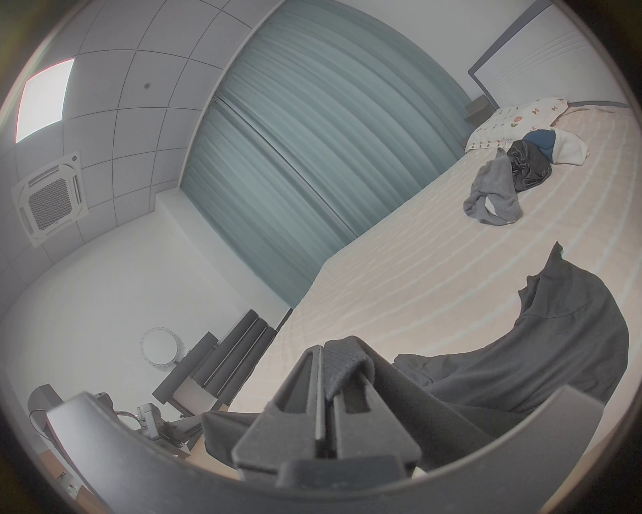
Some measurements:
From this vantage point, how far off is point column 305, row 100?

127.4 centimetres or so.

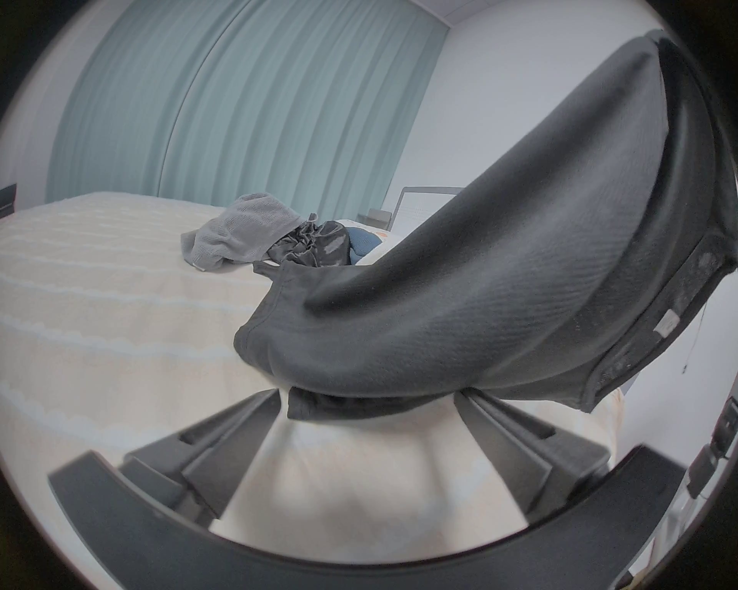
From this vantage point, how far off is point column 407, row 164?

134.7 centimetres or so.

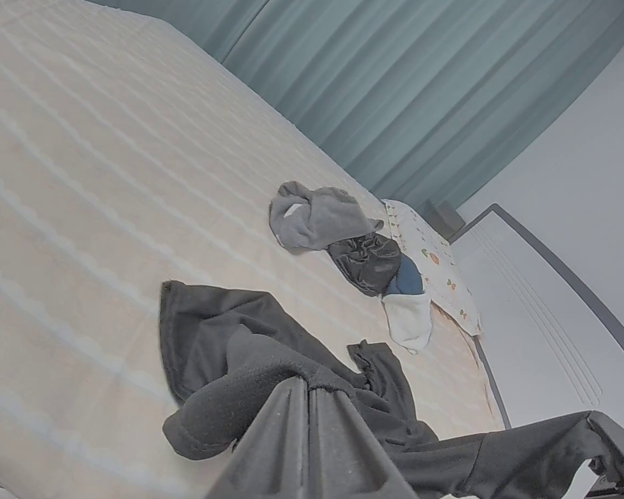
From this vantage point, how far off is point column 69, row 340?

19.0 centimetres or so.

